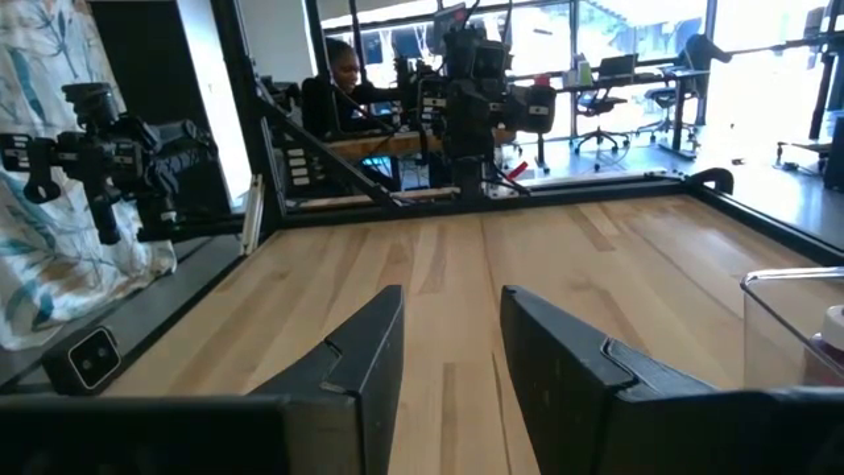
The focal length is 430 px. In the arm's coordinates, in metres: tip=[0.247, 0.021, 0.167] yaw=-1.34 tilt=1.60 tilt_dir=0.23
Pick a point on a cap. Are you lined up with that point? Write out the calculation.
Cap: at (834, 322)
Going straight down, the gripper lands: below the image
Gap right in the image ≈ 0.190 m
Gap up in the image ≈ 0.096 m
Image right, in the arm's axes = (cos(yaw), sin(yaw)) = (cos(-1.34), sin(-1.34)) = (0.229, -0.973)
Image up, in the arm's axes = (-sin(yaw), cos(yaw)) = (0.973, 0.229)
Move = gap right * image right + gap up * image up = 0.190 * (0.229, -0.973) + 0.096 * (0.973, 0.229) = (0.137, -0.163) m
New position = tip + move = (0.247, 0.021) + (0.137, -0.163) = (0.384, -0.142) m
Distance to move = sqrt(0.137^2 + (-0.163)^2) = 0.213 m
Lined up (within 0.02 m)? 0.213 >= 0.02, so no
